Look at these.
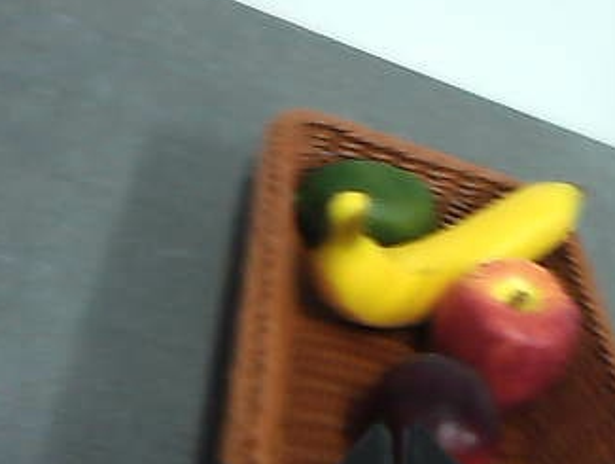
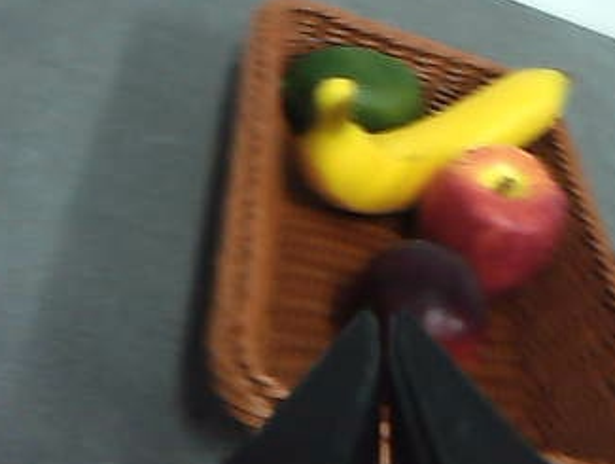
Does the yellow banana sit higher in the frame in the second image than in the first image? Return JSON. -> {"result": "yes"}
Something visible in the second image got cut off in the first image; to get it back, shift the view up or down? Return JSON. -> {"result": "down"}
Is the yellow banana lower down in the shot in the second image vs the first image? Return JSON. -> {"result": "no"}
